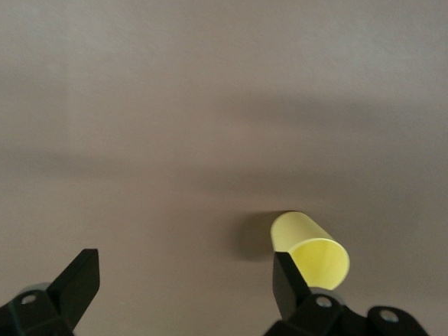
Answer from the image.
[request] How far ahead of the fingertips, in the direction they point, is the yellow cup? (in cm)
[reply] 19.5 centimetres
[request] Relative to the hand, does the yellow cup fall on the left or right?
[reply] Right
